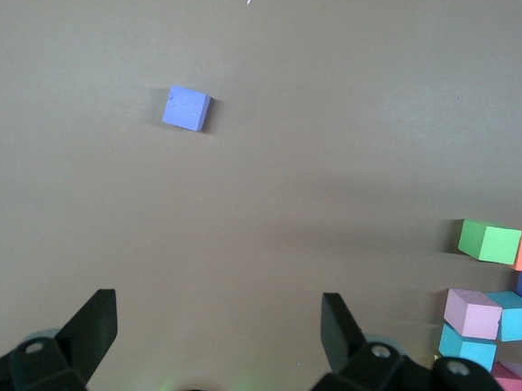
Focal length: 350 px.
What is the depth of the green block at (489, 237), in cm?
59.6
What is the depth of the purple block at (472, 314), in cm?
64.6
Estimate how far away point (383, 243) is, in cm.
65.1
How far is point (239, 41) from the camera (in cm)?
60.2
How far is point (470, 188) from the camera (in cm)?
63.2
